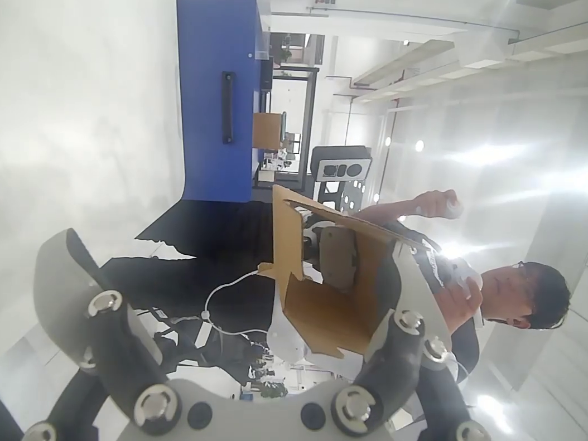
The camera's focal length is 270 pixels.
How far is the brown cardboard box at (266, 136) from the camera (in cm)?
62.2
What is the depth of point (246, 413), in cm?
6.0
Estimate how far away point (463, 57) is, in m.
4.849
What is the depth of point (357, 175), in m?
0.324
